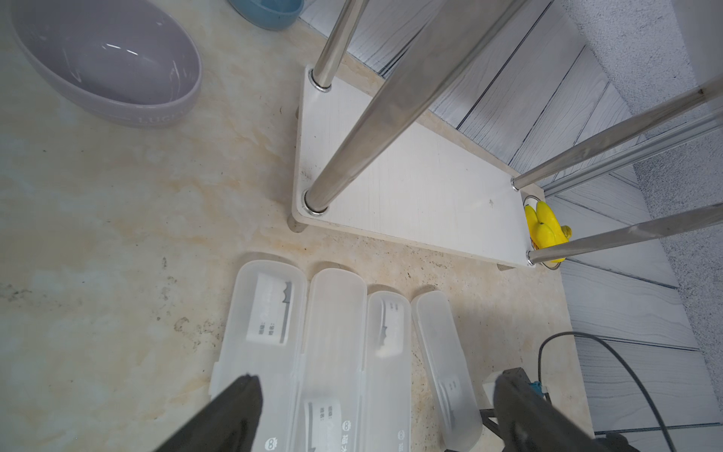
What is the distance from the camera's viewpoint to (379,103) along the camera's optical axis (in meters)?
0.161

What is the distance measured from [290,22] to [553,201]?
879mm

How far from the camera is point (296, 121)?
360 mm

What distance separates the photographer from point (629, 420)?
60.8cm

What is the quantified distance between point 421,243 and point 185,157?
0.295m

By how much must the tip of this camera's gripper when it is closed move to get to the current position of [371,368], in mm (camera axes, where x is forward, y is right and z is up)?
(226, 1, -103)

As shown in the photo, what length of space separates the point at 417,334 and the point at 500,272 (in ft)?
0.940

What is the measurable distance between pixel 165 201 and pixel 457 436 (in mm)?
459

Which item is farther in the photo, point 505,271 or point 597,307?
point 597,307

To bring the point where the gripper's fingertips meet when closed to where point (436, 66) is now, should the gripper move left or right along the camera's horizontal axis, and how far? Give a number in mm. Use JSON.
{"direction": "right", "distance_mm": 34}

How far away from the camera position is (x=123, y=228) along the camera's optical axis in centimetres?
22.7

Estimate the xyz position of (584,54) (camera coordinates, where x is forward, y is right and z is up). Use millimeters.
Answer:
(497, 420, 342)

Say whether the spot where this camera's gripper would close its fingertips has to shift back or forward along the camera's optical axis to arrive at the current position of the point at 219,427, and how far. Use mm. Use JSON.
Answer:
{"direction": "back", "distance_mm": 24}

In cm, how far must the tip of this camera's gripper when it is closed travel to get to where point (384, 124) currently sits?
13.9

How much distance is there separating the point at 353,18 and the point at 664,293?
0.871 metres

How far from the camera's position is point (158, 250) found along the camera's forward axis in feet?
0.778

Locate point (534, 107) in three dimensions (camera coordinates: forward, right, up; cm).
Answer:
(60.4, 39.2, 29.6)

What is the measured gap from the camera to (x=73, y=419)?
0.604ft

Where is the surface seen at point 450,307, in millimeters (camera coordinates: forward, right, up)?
(440, 140, -111)

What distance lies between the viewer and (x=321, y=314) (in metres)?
0.301

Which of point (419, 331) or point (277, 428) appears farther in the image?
point (419, 331)

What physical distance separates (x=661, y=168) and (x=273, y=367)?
39.09 inches

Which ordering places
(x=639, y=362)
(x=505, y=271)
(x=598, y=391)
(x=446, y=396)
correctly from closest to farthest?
(x=446, y=396)
(x=505, y=271)
(x=639, y=362)
(x=598, y=391)

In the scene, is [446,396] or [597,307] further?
[597,307]

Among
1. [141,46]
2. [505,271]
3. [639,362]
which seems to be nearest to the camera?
[141,46]

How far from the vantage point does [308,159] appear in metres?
0.282

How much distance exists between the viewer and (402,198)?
35.1 centimetres
